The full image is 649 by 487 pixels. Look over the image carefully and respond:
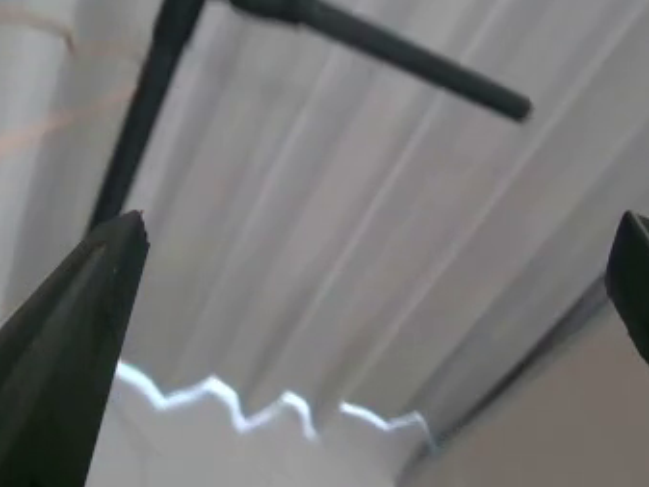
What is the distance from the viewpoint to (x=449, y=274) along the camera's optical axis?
1.348m

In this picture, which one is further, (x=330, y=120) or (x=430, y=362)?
(x=430, y=362)

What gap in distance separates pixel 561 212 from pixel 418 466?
721 millimetres

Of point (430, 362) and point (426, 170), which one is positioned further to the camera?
point (430, 362)

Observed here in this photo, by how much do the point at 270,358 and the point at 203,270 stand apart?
309 millimetres

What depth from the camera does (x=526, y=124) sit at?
3.690ft

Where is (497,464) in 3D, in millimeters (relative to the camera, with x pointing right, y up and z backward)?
(382, -488, -1357)

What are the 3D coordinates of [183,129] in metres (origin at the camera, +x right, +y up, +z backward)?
(-0.225, 0.182, -1.005)

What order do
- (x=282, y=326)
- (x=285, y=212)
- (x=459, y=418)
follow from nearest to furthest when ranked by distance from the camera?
(x=285, y=212)
(x=282, y=326)
(x=459, y=418)

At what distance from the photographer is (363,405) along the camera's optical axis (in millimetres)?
1642

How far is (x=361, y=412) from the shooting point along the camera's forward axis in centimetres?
166.9

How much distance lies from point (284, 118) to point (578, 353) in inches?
30.49

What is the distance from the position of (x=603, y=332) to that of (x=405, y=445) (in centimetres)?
67.2

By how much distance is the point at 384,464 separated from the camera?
1.608 metres

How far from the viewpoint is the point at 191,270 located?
1235 millimetres

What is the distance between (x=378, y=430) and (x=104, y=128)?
1090 mm

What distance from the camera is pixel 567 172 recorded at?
48.06 inches

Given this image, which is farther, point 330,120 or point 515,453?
point 515,453

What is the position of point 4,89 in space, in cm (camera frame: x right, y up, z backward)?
(-47.2, 22.7, -92.4)

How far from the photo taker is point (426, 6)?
3.147 ft

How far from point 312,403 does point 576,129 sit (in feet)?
2.950

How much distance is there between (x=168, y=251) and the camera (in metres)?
1.190

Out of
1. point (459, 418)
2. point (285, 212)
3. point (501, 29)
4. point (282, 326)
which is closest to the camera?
point (501, 29)
